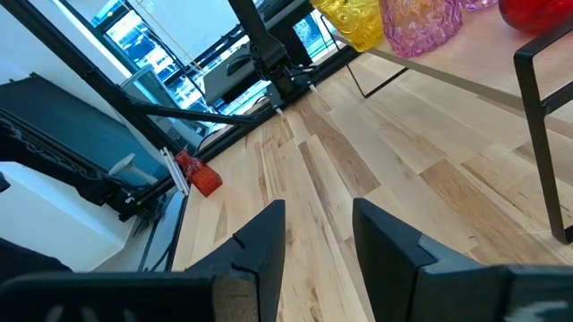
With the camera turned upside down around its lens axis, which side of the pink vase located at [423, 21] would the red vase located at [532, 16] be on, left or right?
left
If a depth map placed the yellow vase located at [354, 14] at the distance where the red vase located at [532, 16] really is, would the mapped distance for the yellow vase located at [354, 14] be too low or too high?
too low
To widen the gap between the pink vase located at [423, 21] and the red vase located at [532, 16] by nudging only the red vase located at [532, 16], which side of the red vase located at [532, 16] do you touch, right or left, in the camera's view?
left
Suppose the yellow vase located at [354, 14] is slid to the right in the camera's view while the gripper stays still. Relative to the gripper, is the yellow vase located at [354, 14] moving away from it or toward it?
away from it
